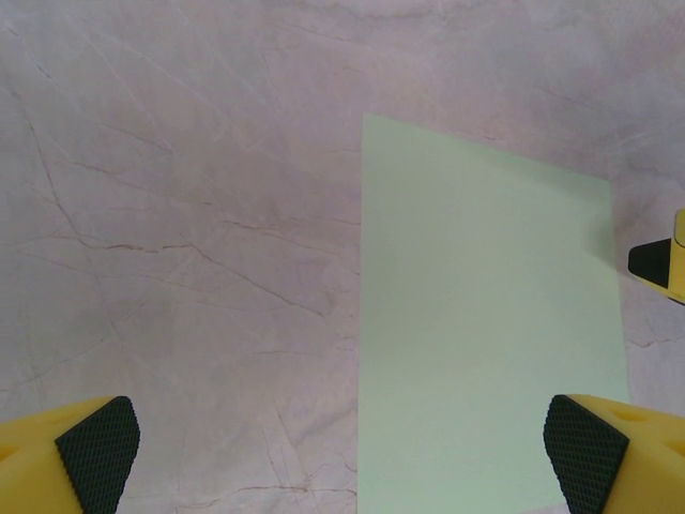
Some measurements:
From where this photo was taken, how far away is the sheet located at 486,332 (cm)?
The sheet located at 486,332 has a depth from the camera of 21.3 cm.
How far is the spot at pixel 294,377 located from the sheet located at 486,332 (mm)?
Between the spot at pixel 294,377 and the sheet located at 486,332, the distance is 104 mm.
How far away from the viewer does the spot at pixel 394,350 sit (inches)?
The spot at pixel 394,350 sits 7.4 in from the camera.
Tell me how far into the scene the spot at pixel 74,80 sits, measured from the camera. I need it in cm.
Measured from the camera, the spot at pixel 74,80 is 14.7 cm away.
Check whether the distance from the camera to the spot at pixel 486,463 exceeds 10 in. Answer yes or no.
no
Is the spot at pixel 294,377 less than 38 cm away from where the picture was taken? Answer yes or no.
yes
